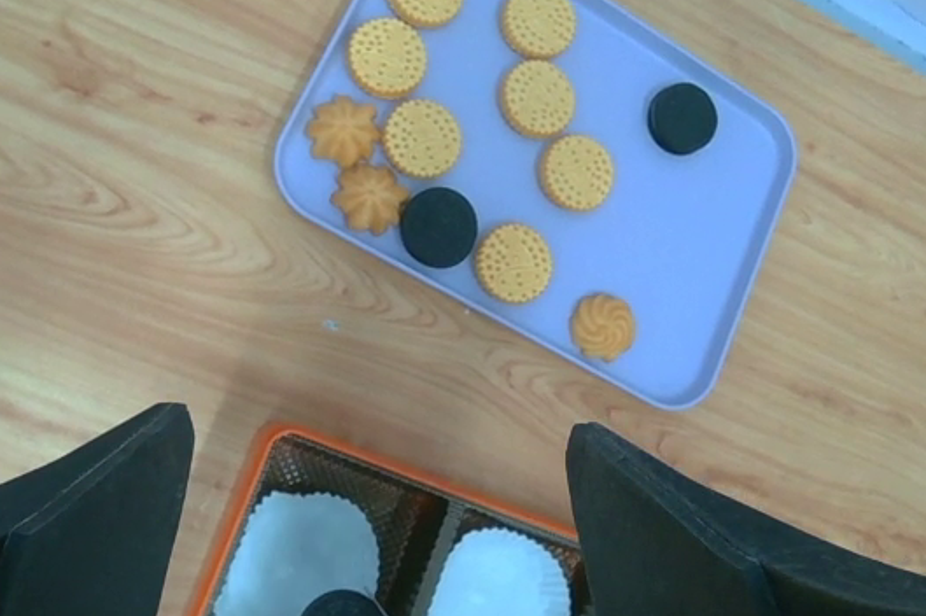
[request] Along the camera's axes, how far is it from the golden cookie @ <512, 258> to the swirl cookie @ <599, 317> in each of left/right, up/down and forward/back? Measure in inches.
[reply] 2.2 right, 1.4 down, 0.6 forward
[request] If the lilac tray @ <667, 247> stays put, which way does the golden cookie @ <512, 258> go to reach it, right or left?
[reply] right
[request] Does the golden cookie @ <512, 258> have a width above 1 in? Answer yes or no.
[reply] yes
